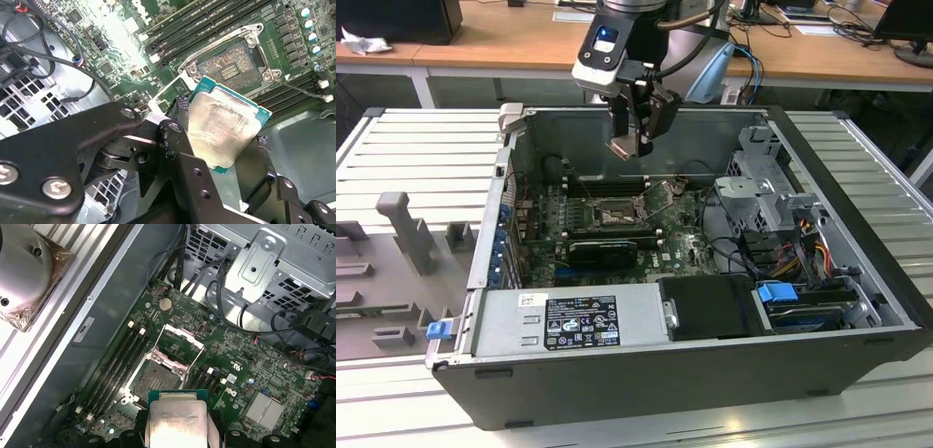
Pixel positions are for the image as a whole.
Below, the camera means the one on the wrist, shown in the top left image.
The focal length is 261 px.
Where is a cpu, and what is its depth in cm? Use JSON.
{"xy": [223, 125], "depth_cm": 14.3}
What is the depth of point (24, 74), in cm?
24.5
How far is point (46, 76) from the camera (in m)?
0.289
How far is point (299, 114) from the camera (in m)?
0.325
